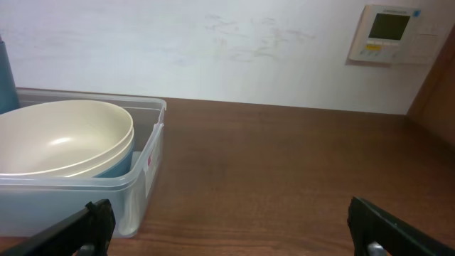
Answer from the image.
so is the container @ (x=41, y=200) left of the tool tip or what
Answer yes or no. Yes
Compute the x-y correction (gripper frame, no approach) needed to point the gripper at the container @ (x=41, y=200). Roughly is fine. To center the container @ (x=41, y=200) on the tool axis, the gripper moves 17 cm to the left and 8 cm down.
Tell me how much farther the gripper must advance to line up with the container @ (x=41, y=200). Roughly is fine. The forward distance from the fingertips along the approach axis to the container @ (x=41, y=200) is 9 cm.
